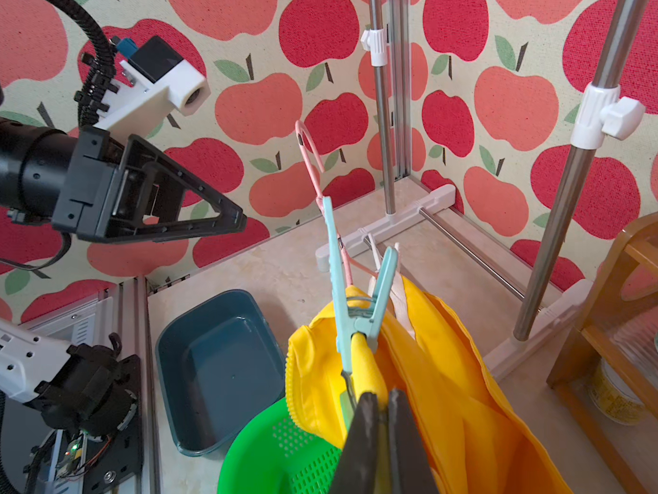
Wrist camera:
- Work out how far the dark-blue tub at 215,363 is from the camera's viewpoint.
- I'd say 627mm.
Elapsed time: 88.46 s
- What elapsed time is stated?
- 88.46 s
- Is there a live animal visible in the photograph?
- No, there is not.
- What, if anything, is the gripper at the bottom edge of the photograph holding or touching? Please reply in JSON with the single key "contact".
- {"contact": "yellow fabric"}
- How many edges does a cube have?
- A cube has twelve edges.
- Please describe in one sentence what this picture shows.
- A robotic workspace with apple-patterned walls contains yellow fabric with a light-blue clip and a pink hanger, next to plastic containers, metal poles, a wooden rack and other robotic arms.
